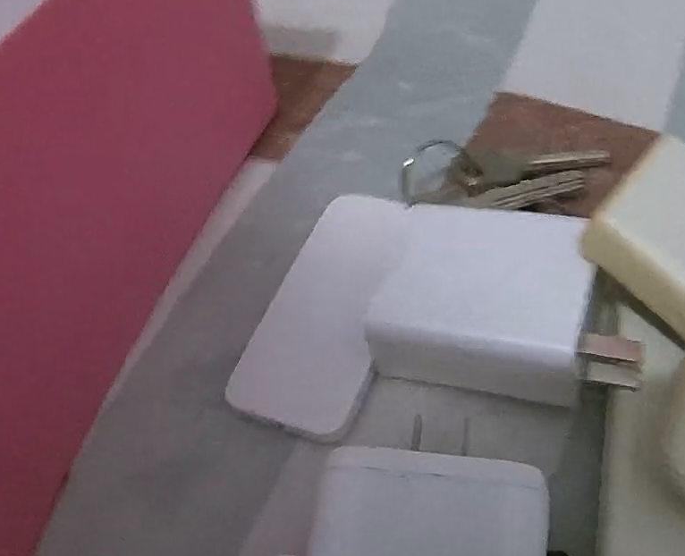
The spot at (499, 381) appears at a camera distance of 16.7 cm.
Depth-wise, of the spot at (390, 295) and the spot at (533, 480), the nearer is the spot at (533, 480).
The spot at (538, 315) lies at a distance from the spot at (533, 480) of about 5.0 cm.
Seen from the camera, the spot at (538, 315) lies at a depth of 15.9 cm.
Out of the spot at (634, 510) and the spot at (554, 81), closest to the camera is the spot at (634, 510).
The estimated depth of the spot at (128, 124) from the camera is 19.8 cm.
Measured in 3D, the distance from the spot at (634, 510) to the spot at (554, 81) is 18.7 cm.
